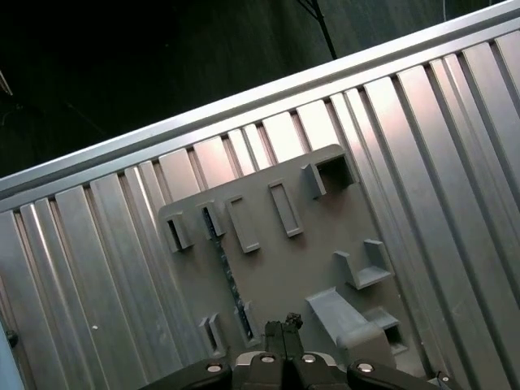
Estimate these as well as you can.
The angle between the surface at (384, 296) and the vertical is 86 degrees.
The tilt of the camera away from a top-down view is 4 degrees.
